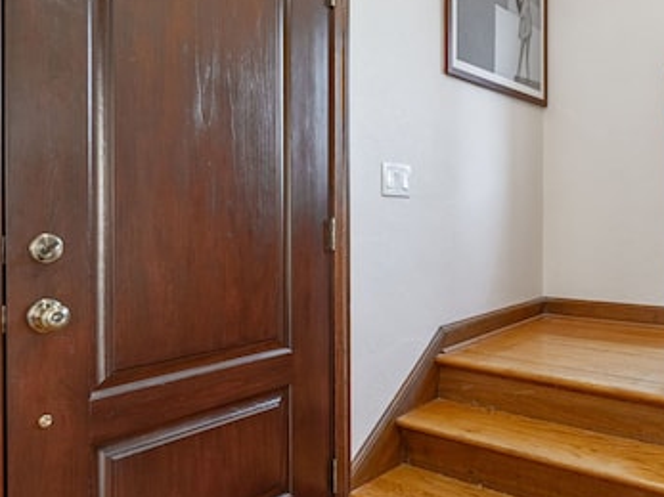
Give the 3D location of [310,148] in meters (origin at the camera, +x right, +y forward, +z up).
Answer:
(-0.06, 1.88, 0.32)

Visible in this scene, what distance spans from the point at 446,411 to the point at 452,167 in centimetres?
99

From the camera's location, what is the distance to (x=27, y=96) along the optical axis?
133 centimetres

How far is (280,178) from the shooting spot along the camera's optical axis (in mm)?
1805

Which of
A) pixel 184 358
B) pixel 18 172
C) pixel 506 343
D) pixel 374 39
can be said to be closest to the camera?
pixel 18 172

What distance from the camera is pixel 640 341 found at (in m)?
2.51

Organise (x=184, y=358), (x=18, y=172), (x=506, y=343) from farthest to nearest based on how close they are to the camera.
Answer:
1. (x=506, y=343)
2. (x=184, y=358)
3. (x=18, y=172)

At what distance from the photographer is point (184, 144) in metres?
1.59

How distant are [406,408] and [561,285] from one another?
1388 millimetres

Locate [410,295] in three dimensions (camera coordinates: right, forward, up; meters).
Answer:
(0.31, 2.28, -0.18)

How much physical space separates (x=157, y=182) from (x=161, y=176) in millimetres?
18

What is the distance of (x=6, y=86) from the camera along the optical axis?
51.2 inches

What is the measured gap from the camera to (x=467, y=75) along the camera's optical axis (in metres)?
2.50

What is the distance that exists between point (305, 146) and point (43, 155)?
727 mm

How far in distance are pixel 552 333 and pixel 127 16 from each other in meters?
2.21

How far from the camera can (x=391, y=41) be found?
7.00 ft

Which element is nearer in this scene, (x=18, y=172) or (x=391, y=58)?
(x=18, y=172)

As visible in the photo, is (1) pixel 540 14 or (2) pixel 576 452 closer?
(2) pixel 576 452

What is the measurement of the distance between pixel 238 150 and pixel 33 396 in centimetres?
75

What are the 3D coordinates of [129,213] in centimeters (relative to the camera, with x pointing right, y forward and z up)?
(-46, 151, 9)

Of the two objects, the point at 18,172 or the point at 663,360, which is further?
the point at 663,360

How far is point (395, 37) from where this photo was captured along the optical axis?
7.04 ft

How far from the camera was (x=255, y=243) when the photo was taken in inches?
69.3
